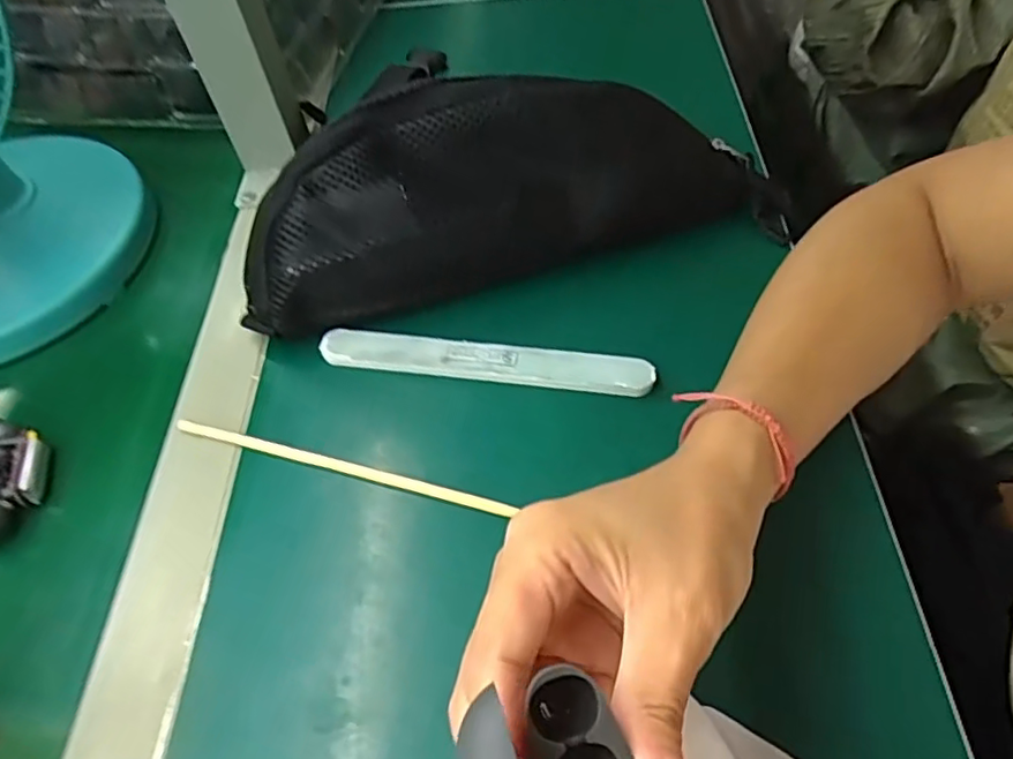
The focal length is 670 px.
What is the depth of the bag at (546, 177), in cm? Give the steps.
Opposite edges: (241, 319), (784, 209)
Actual size ≈ 29.6 cm
Size in the image = √((784 - 241)² + (319 - 209)²) = 554 px
Depth = focal length · actual size / size in the image = 670 · 29.6 / 554 = 35.8 cm
